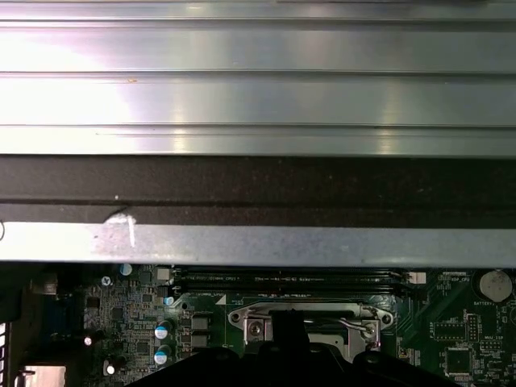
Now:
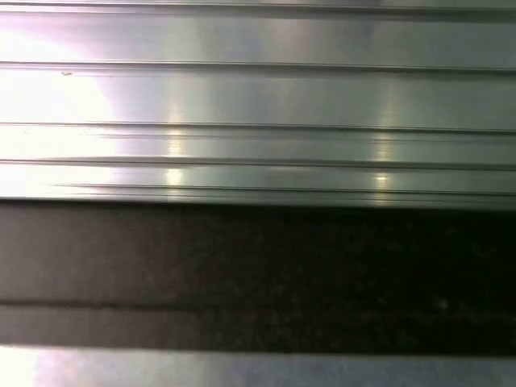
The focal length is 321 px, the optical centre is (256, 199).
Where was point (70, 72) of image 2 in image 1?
[135, 80]
